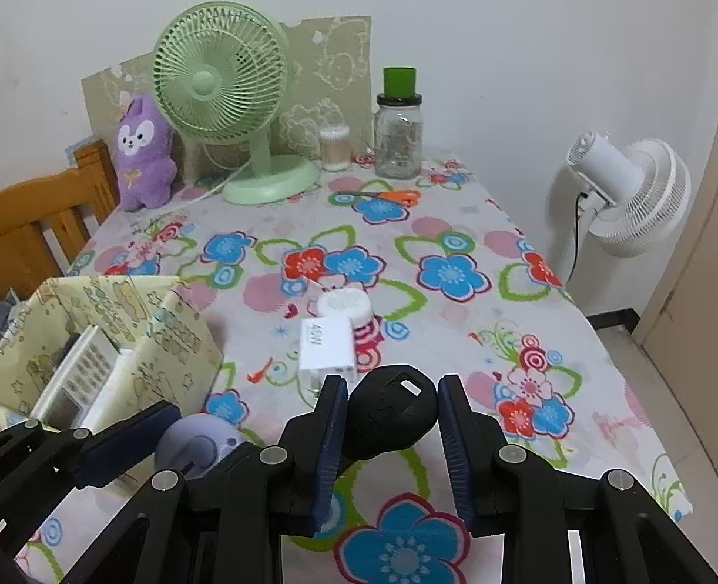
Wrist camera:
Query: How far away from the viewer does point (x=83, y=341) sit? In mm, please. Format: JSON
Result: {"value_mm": 271}
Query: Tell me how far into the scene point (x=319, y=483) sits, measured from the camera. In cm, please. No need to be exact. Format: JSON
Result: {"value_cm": 7}
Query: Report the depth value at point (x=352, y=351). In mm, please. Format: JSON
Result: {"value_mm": 290}
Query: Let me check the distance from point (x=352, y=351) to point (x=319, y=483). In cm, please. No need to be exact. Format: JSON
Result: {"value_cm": 22}
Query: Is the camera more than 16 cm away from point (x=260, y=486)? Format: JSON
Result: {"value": false}
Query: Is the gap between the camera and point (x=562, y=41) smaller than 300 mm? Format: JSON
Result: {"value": false}
